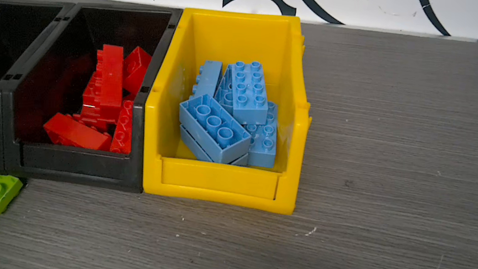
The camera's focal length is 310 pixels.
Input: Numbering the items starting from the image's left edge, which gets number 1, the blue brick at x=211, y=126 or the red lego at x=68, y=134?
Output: the red lego
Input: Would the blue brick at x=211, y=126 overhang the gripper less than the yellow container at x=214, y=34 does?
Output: yes
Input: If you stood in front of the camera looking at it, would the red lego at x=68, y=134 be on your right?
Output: yes
